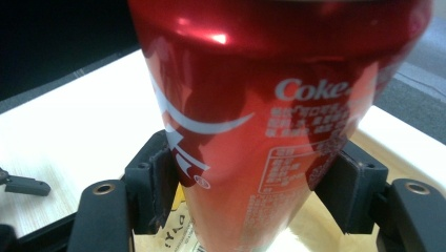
Q: how far behind the can at <263, 121>, depth-wise, is the surface at <28, 163>?
A: 26cm
Q: please estimate depth for the surface at <298, 23>
A: 4cm
Q: In this picture, how far from the camera is the surface at <14, 140>?
A: 33cm
Q: Tell me the distance from the camera to the surface at <421, 50>.
A: 137cm
Q: What's the distance to the surface at <346, 217> from the camera position?
A: 7cm
Q: Which of these is closer to the viewer: the surface at <45, 188> or the surface at <122, 109>?
A: The surface at <45, 188>
